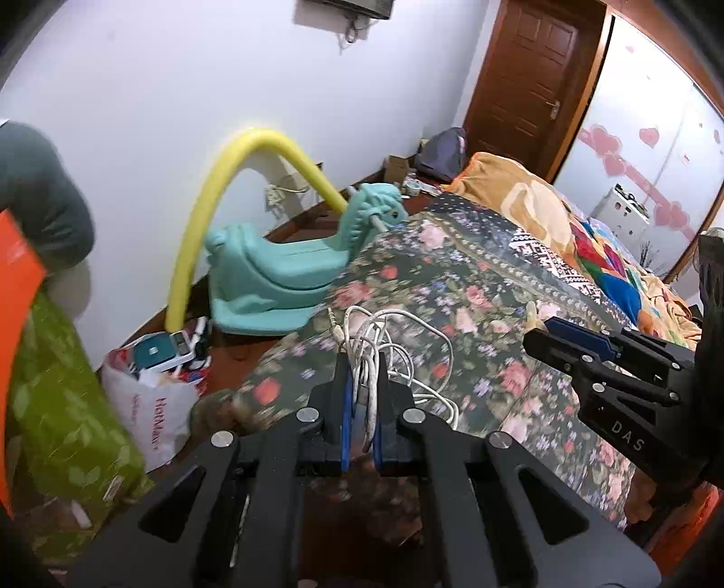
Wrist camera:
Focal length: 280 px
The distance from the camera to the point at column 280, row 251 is 76.9 cm.
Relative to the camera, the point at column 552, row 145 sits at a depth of 182.3 cm.
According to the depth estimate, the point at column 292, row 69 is 64.1 cm from the camera.
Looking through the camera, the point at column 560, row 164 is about 150.5 cm away.
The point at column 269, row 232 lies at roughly 104.6 cm from the camera.
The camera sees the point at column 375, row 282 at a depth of 41.1 cm.
